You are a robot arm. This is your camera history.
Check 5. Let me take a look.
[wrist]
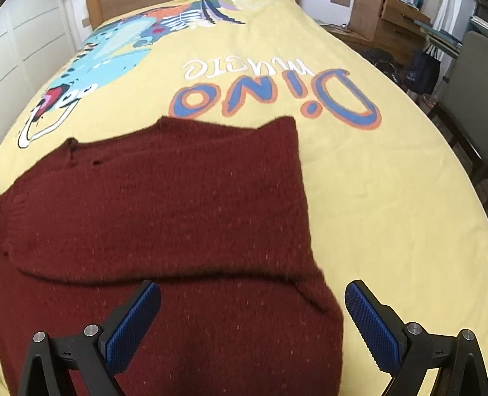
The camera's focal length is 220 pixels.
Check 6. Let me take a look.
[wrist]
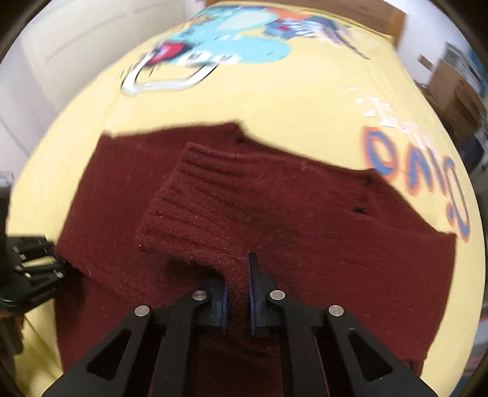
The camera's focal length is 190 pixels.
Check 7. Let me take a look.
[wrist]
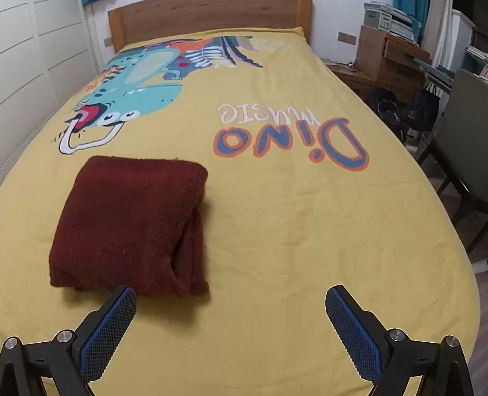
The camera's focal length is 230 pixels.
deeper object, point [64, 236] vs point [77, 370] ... Point [64, 236].
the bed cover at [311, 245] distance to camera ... 31.2cm.
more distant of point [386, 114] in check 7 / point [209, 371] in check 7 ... Point [386, 114] in check 7.
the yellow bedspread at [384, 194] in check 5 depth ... 21.6cm.
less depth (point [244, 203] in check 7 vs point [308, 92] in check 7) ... Point [244, 203] in check 7.
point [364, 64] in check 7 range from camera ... 137.8cm.
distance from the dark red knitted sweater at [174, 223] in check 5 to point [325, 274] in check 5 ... 14.2cm.
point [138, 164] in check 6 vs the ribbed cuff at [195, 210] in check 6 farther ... Point [138, 164] in check 6.
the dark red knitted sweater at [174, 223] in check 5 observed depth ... 19.5cm.
